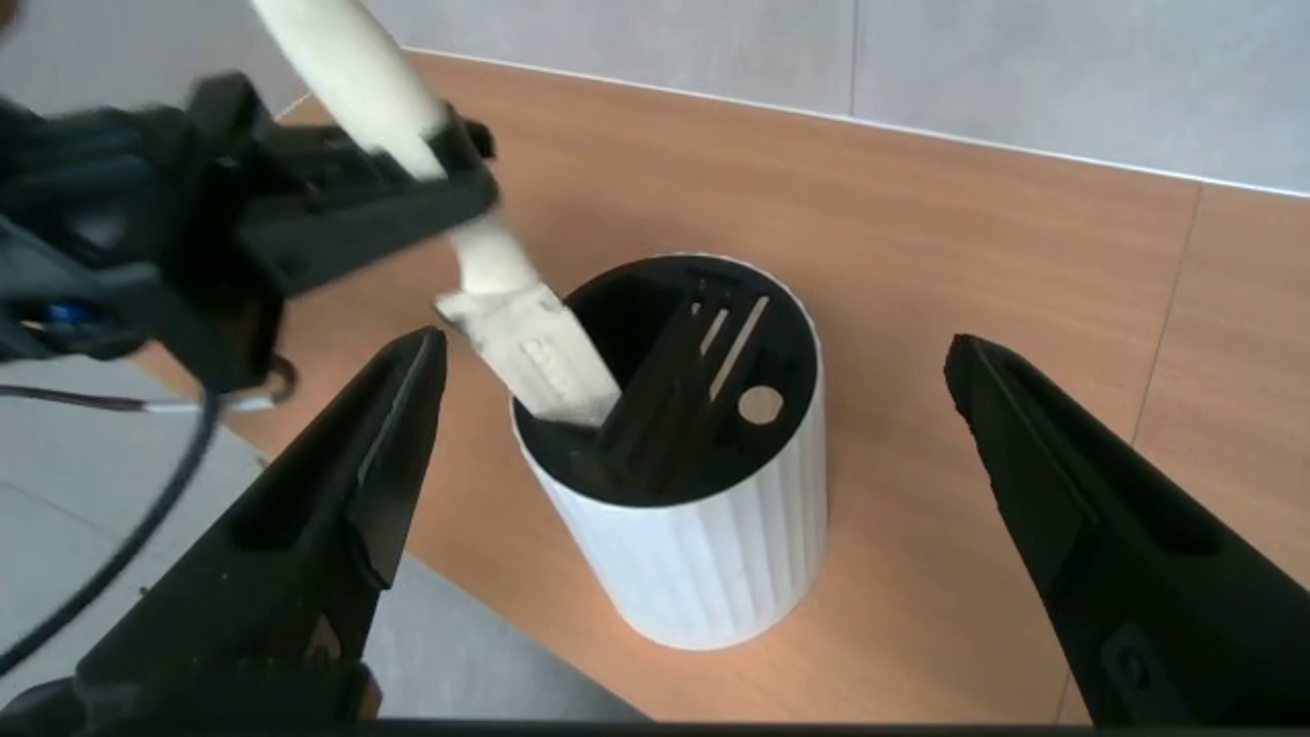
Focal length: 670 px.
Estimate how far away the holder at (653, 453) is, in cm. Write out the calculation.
Real size ≈ 13.7 cm
Edges: (526, 457), (824, 448)
Size in the image = √((824 − 526)² + (457 − 448)²) = 298 px
Depth = focal length × real size ÷ size in the image = 670 × 13.7 ÷ 298 = 30.8 cm
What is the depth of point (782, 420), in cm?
28.3
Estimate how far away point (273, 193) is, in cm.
21.9
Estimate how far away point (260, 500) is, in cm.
7.9
